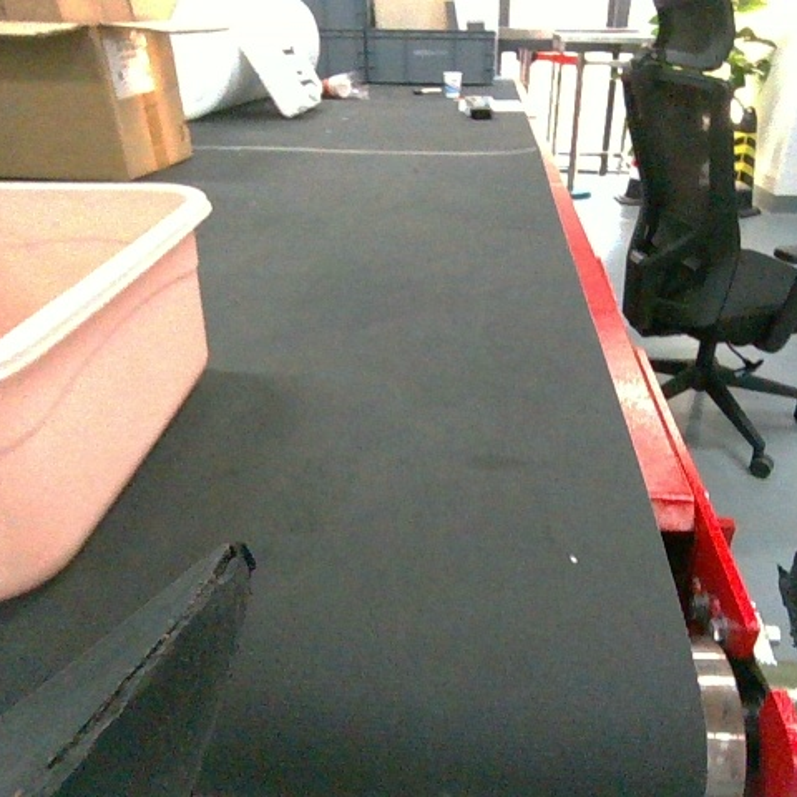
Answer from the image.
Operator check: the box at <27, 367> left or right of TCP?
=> left
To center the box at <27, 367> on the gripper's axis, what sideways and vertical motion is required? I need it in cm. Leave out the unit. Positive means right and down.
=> (-20.3, 6.3)
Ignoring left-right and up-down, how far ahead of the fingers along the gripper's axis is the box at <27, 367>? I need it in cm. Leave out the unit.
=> 18.9
